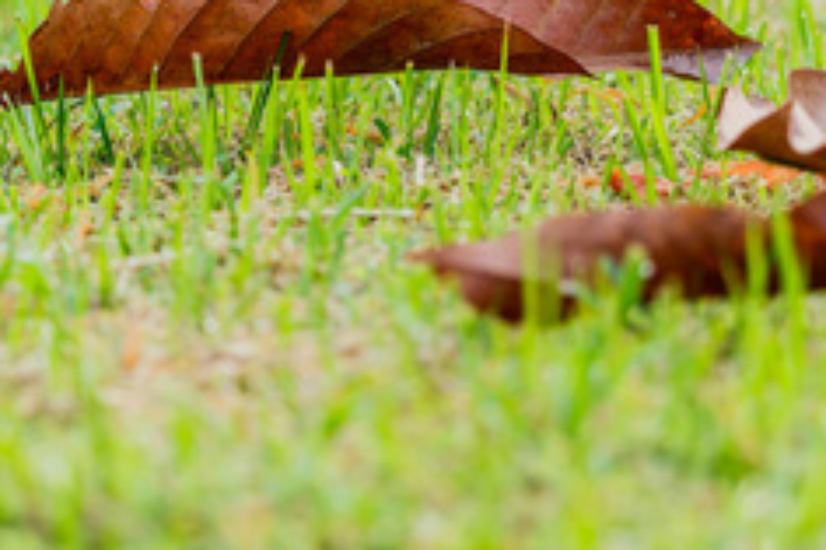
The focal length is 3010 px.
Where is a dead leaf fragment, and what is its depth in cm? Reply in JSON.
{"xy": [362, 15], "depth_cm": 62.0}
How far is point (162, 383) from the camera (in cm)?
52.4
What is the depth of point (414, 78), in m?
0.649
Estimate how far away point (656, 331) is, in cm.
52.7
